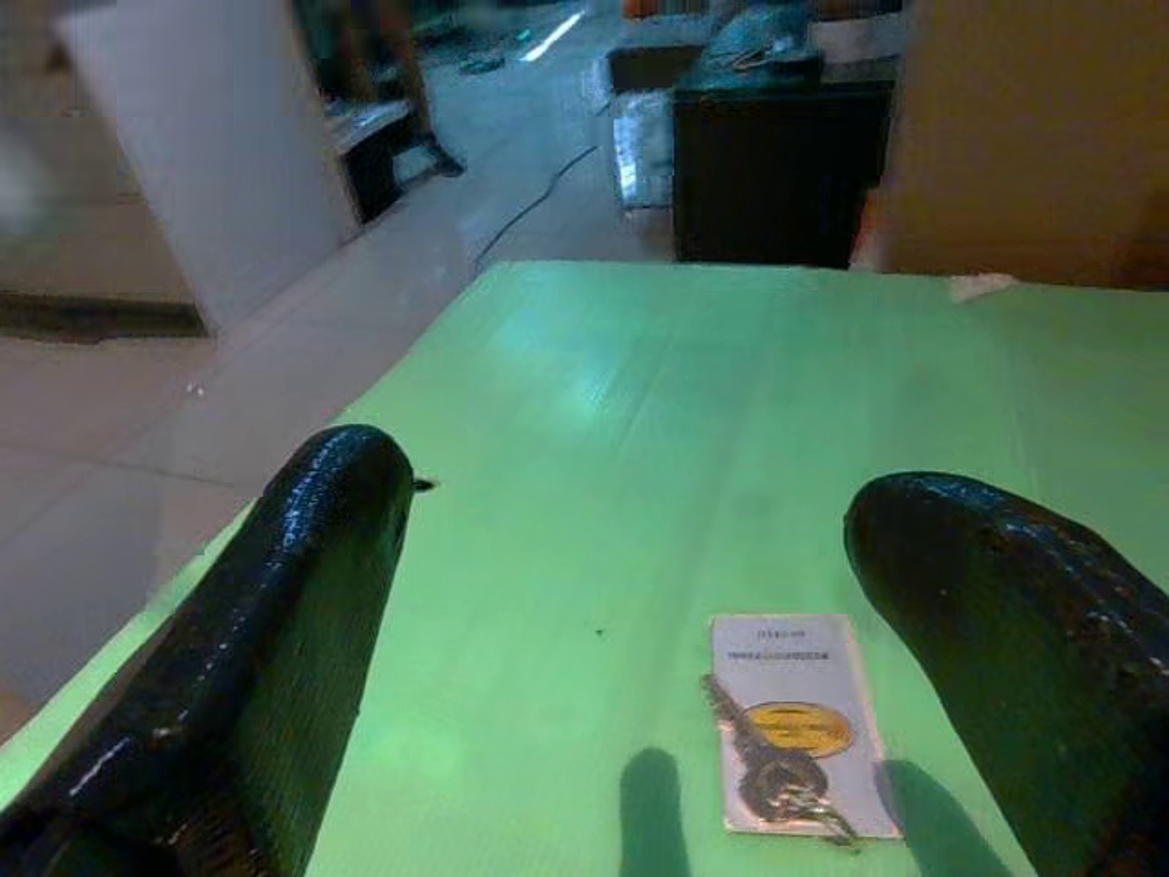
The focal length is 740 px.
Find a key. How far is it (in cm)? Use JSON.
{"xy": [786, 784], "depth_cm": 21.4}
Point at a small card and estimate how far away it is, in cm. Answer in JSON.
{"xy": [789, 667], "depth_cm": 24.5}
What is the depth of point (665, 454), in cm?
34.8
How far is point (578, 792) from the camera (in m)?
0.22
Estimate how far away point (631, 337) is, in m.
0.44
